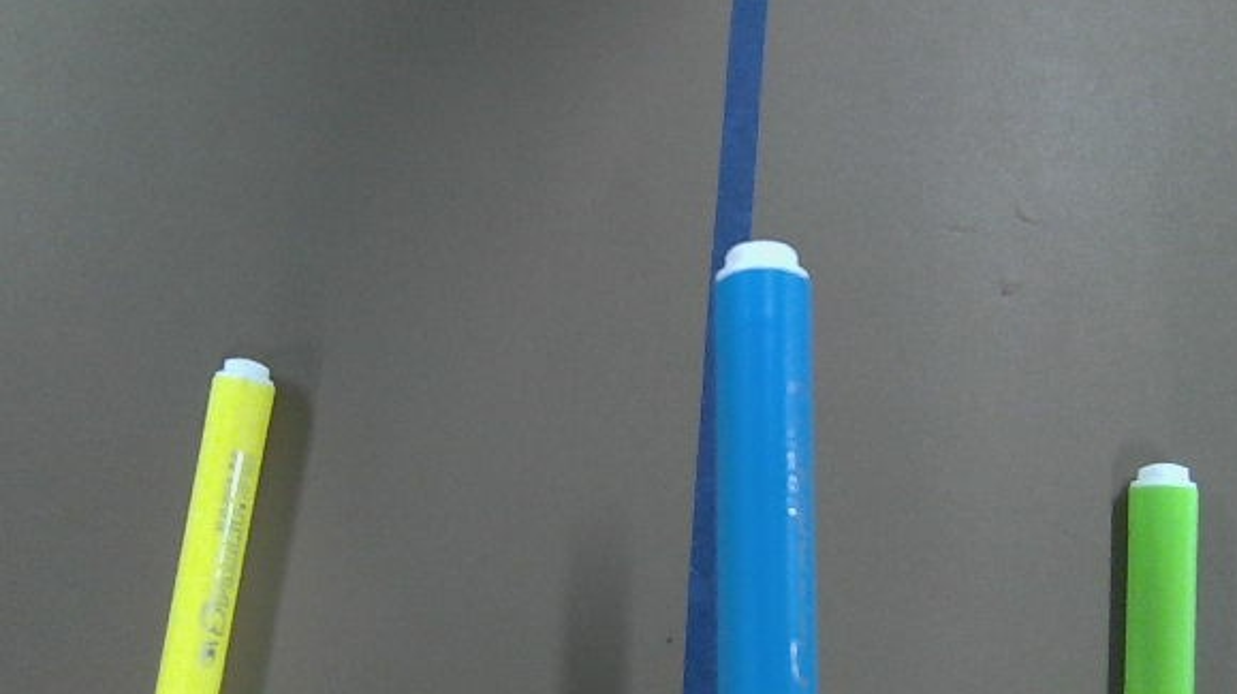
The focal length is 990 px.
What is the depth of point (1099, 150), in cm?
27.0
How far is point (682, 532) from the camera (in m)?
0.260
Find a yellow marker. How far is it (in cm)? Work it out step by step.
Position in the image: (208, 571)
Edge pixels: (168, 618), (233, 629)
Apparent size = √((233 - 168)² + (629 - 618)²) = 66 px
True size ≈ 1.6 cm
Distance from the camera = focal length · true size / apparent size = 990 · 1.6 / 66 = 24.0 cm
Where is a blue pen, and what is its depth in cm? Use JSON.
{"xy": [761, 594], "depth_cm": 14.6}
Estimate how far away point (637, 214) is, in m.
0.276
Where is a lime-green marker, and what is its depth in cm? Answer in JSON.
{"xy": [1163, 680], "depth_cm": 23.3}
